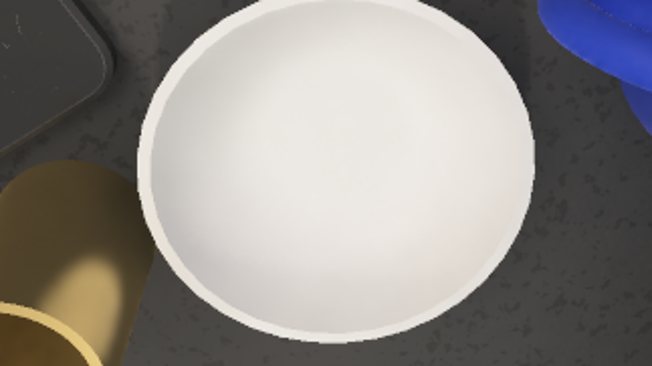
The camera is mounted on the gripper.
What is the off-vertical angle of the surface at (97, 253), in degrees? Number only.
0

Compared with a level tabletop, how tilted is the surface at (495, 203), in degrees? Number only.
64

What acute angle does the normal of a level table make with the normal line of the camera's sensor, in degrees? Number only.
27

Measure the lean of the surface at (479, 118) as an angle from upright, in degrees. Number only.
40

